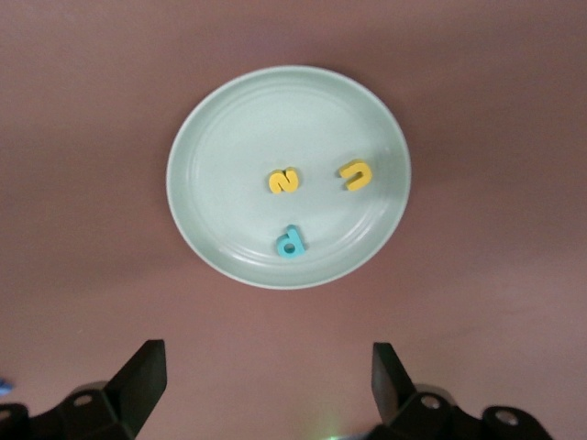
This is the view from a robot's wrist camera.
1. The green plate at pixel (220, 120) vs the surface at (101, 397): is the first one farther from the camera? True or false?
True
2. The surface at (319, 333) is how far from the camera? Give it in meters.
0.412 m
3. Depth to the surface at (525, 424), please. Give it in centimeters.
9.3 cm
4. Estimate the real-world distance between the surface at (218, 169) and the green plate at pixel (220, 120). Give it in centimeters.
4.1 cm
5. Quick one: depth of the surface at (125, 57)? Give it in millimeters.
255 mm
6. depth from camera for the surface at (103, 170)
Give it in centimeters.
29.7 cm
